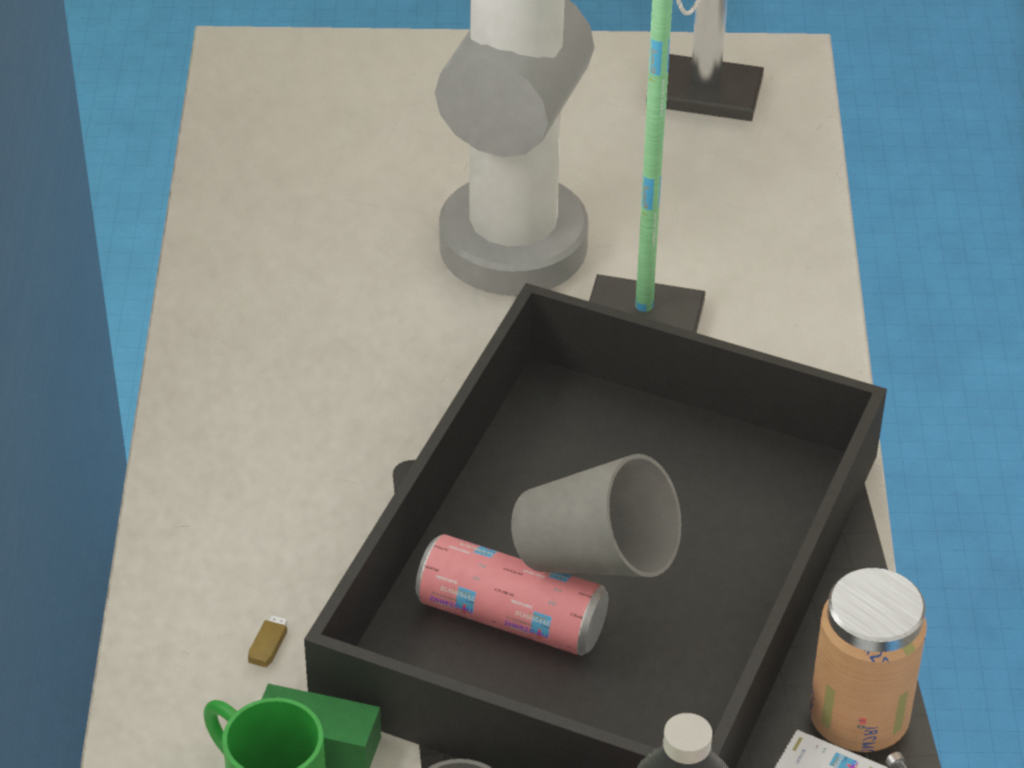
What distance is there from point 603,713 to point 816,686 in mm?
154

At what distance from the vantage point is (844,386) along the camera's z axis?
2.039 metres

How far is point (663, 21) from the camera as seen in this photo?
6.476ft

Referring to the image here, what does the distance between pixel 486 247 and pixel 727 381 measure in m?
0.251

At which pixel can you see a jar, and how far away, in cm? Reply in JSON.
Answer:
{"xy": [868, 660], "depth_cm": 180.5}

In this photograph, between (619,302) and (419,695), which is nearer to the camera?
(419,695)

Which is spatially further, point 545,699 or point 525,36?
point 525,36

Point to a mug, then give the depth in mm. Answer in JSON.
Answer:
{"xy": [266, 734], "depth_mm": 1836}

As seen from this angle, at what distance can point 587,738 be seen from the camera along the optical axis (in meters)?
1.798

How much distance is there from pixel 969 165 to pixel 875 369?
41.8cm

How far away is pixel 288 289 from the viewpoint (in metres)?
2.220

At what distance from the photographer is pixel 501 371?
2092mm

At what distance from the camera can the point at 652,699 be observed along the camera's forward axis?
1910 mm

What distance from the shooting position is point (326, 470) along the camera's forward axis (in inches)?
81.61

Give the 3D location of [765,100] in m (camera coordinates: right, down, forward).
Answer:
(0.229, -0.256, 2.403)

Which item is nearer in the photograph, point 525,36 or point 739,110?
point 525,36

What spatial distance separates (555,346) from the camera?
2.138m

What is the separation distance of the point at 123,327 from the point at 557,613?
148.2cm

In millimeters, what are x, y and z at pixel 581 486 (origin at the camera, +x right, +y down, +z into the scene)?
(49, 72, 1865)
